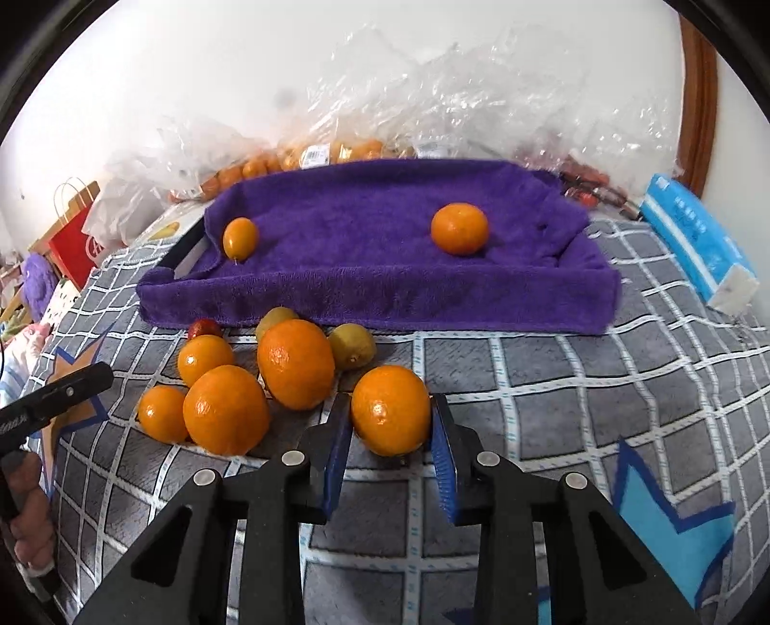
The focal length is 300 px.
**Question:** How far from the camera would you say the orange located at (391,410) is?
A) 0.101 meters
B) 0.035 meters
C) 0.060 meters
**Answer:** A

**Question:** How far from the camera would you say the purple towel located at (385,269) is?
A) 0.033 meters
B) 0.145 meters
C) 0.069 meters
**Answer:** B

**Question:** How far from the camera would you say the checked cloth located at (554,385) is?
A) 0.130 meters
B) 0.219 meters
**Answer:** A

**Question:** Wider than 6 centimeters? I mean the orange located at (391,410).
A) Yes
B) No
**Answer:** B

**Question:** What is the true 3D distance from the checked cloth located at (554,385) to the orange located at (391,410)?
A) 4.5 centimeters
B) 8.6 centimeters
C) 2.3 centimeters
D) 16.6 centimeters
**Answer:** B

